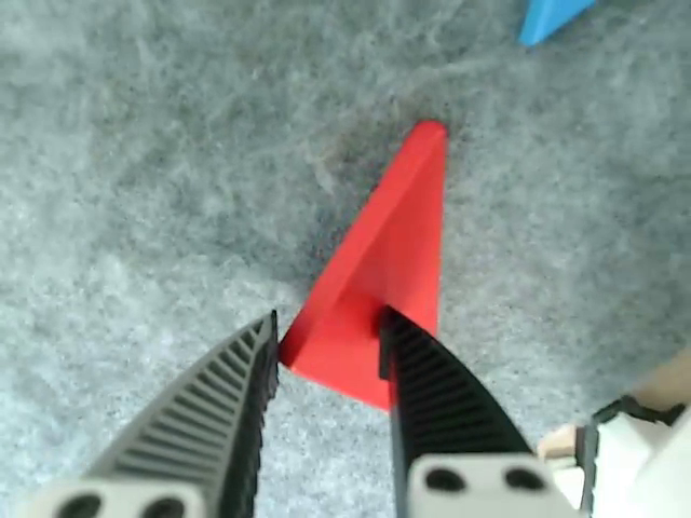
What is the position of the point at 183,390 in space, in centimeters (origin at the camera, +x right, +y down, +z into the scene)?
(-2.8, 2.5, 9.2)

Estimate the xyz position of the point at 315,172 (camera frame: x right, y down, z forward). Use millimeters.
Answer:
(-4, -19, 115)

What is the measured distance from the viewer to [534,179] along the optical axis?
12.1 centimetres

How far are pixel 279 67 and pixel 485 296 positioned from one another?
0.080 meters

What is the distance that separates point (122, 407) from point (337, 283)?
7.7 cm

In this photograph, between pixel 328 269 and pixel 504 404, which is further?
pixel 504 404

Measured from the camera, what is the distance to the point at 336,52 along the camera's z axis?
4.07 inches

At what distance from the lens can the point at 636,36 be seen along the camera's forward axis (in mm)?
108

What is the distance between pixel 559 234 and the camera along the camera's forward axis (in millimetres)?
129

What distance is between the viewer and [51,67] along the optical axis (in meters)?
0.101

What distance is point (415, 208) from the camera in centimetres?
11.4

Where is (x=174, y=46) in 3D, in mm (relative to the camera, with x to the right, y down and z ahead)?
(-33, -42, 101)

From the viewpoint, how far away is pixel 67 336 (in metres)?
0.129

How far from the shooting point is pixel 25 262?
0.119 m

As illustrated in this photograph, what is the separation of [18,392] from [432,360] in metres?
0.113

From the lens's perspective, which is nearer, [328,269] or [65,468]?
[328,269]

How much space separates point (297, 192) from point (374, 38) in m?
0.038

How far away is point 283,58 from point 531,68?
5.4cm

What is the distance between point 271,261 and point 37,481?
0.105 metres

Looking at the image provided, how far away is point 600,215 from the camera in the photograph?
128mm

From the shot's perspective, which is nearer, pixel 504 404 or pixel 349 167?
pixel 349 167
